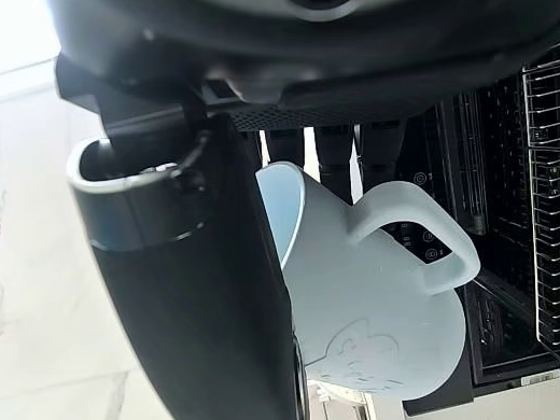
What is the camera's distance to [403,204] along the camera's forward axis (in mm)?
117

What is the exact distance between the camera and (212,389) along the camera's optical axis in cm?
7.2

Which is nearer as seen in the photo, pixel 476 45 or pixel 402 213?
pixel 476 45

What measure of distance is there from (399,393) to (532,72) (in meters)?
0.38

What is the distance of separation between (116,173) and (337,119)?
0.06 m

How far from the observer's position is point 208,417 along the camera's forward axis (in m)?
0.07

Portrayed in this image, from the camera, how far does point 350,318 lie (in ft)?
0.41

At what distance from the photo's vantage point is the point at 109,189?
5.4 cm

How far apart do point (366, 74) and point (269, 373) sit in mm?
66

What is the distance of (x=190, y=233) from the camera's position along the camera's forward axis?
5.8 cm

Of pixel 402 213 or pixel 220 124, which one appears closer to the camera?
pixel 220 124

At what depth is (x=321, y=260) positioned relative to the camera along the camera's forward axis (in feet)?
0.38

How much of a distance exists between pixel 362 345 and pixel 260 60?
0.12 meters

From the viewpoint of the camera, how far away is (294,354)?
0.283ft

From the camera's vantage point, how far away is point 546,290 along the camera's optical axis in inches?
15.50

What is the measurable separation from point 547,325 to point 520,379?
0.08 m

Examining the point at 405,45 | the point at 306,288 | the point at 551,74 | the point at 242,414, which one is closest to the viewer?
the point at 405,45

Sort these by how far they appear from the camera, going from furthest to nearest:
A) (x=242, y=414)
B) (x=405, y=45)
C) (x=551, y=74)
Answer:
(x=551, y=74) > (x=242, y=414) > (x=405, y=45)

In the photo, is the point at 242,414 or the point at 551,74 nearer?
the point at 242,414

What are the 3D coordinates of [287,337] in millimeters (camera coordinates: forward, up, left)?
(80, -31, -2)

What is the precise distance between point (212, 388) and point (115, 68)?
0.215 feet

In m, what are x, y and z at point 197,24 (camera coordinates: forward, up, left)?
(0.046, 0.026, 0.011)

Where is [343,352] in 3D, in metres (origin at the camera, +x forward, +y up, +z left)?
(0.127, -0.055, -0.025)
